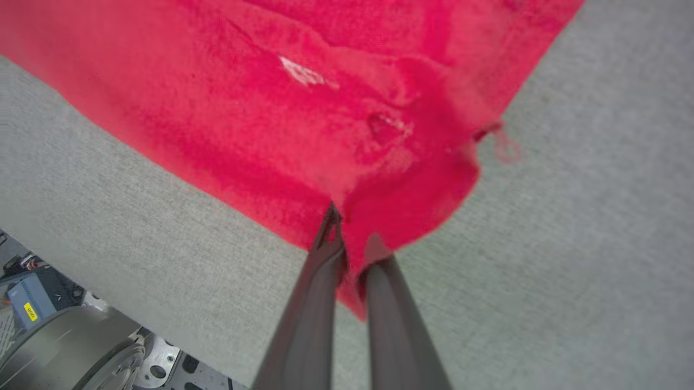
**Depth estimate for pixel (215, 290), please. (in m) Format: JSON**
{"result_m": 0.145}

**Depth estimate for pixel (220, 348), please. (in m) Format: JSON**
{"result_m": 0.157}

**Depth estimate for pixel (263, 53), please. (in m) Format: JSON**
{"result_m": 0.112}

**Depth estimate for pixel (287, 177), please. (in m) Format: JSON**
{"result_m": 0.122}

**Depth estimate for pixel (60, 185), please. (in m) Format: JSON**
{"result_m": 0.145}

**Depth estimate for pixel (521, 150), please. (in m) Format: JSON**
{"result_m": 0.113}

